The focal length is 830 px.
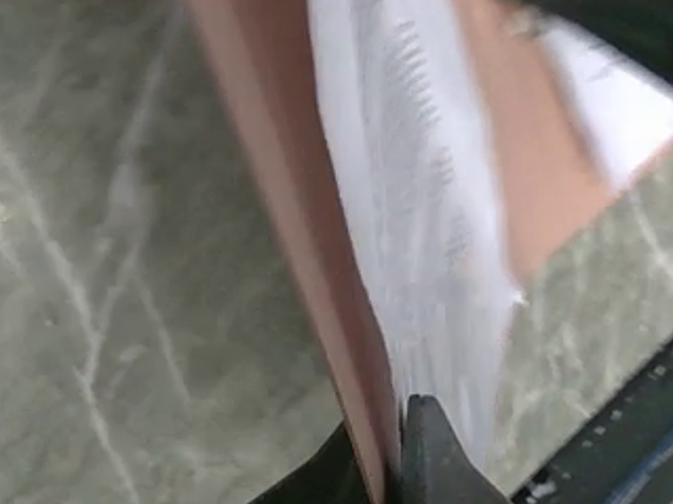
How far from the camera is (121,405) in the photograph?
29.1 cm

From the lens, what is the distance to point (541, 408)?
16.33 inches

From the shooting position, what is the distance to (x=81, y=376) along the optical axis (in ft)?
0.917

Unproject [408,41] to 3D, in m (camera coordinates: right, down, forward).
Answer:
(0.025, -0.071, 0.284)

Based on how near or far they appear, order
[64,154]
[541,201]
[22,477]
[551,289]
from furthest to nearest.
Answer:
[551,289] → [541,201] → [22,477] → [64,154]

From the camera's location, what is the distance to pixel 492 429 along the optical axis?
15.66 inches

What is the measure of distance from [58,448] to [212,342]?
61 millimetres

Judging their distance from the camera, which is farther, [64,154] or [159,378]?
[159,378]

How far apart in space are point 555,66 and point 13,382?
0.233m

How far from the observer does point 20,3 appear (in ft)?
0.773

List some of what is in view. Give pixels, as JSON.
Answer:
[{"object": "sheet", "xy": [395, 119]}]

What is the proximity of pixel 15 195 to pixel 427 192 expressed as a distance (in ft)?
0.430

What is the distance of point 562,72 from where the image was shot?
0.337 meters

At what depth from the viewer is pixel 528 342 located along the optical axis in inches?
15.43

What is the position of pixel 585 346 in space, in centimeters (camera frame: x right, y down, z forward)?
(12.9, 4.9, 41.6)

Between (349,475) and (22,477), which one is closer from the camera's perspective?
(349,475)

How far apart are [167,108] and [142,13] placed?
28mm

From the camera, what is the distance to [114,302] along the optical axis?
277 mm
